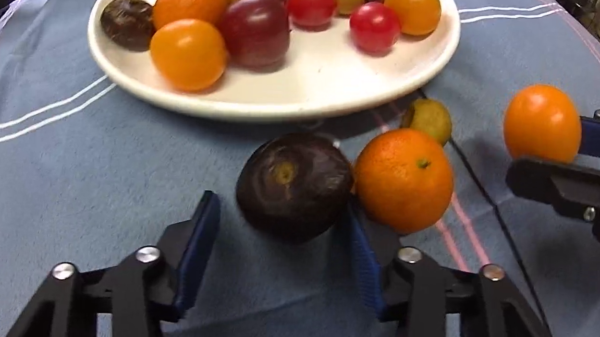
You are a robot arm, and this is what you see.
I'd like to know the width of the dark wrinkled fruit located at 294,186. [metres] Approximately 0.041 m
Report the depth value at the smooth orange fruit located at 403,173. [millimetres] Approximately 95 mm
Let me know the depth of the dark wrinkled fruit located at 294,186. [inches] Approximately 4.0 in
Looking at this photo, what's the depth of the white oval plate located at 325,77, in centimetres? Approximately 15.7 cm
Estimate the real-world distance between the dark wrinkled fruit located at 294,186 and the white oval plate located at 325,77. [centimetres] Approximately 7.6 cm
